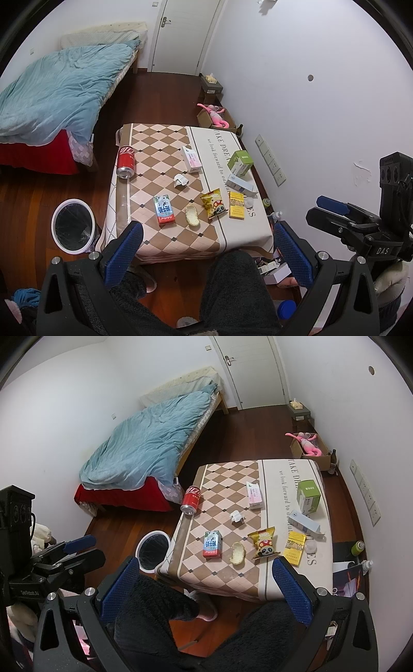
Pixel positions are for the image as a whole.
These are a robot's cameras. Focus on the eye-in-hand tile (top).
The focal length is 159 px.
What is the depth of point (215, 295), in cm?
37.6
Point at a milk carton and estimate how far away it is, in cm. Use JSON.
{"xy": [164, 209], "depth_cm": 45.0}
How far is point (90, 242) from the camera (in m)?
0.464
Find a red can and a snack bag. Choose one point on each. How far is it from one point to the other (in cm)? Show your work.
Red can: at (126, 161), depth ≈ 47.4 cm
Snack bag: at (215, 203), depth ≈ 49.3 cm
Offset in the image plane ≈ 32.0 cm
Depth offset = 49.3 - 47.4 = 1.9 cm
Distance = √(offset in the image plane² + depth offset²) = √(32.0² + 1.9²) = 32.1 cm
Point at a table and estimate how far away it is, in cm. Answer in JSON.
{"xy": [124, 207], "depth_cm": 44.5}
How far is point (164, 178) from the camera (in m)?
0.552
